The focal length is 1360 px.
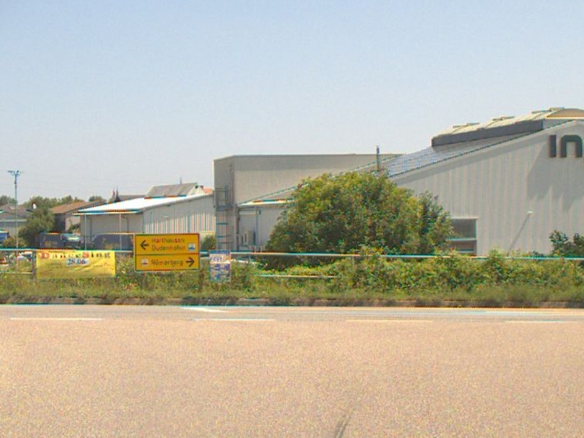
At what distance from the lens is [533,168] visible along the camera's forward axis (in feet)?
249

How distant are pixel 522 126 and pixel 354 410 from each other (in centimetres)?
7013

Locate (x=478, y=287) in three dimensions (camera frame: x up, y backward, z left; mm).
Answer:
(-1720, -36791, -4934)

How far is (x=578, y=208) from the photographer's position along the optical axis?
76.5 meters

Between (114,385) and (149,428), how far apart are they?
9.10ft

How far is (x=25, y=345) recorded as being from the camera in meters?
16.9

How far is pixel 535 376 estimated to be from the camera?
13913 mm

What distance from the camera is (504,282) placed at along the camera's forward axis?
39398 mm

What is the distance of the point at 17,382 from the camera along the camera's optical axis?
41.3 feet

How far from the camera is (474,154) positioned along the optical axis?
75.0m

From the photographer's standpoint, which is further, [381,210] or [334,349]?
[381,210]

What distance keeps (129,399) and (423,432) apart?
2783mm

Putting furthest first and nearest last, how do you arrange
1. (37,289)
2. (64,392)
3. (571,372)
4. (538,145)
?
(538,145) → (37,289) → (571,372) → (64,392)

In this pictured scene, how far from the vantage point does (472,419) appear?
34.2 ft

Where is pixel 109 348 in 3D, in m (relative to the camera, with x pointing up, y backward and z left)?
(-1.52, -16.54, 2.24)

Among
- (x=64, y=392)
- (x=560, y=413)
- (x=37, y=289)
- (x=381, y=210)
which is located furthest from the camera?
(x=381, y=210)

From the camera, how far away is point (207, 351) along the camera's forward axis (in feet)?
53.4

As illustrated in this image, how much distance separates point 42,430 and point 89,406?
129 cm

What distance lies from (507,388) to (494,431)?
9.03ft

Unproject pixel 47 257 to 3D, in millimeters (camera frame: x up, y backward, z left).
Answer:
(-1010, -36278, 6599)

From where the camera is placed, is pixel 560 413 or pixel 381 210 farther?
pixel 381 210

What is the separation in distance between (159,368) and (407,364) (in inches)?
110

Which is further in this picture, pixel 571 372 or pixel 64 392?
pixel 571 372
